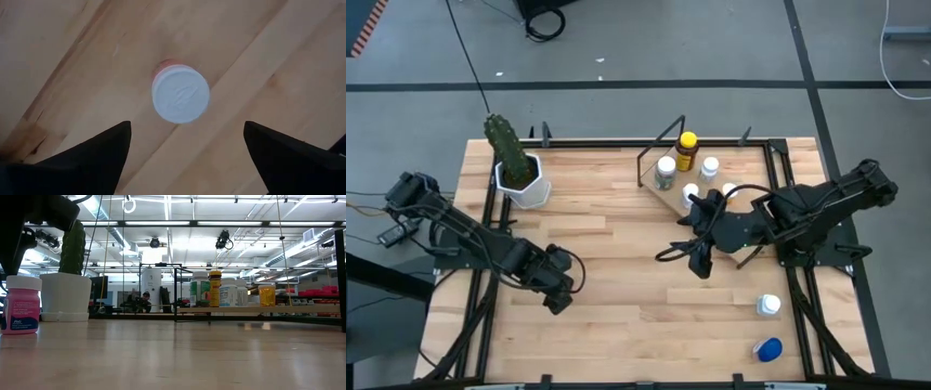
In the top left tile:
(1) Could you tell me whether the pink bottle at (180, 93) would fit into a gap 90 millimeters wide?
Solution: Yes.
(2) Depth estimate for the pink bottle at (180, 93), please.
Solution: 119 millimeters.
